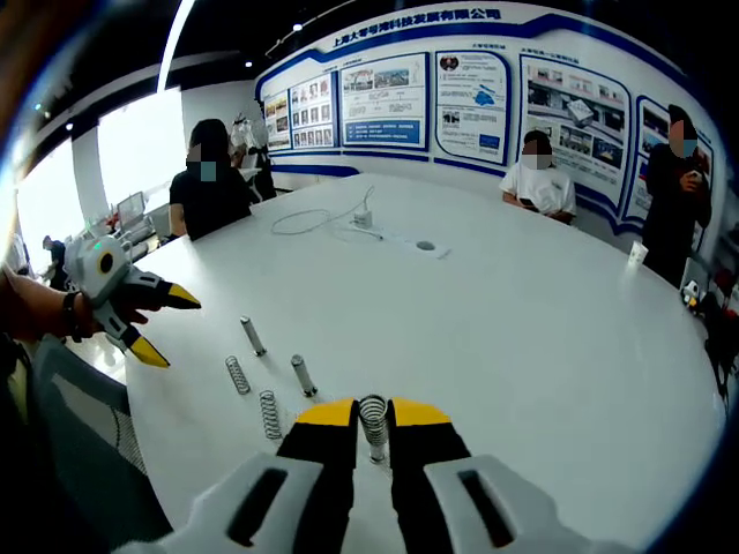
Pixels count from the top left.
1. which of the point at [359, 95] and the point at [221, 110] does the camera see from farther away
the point at [221, 110]
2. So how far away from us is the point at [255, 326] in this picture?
about 0.31 metres
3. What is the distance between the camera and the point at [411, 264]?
about 0.43 metres
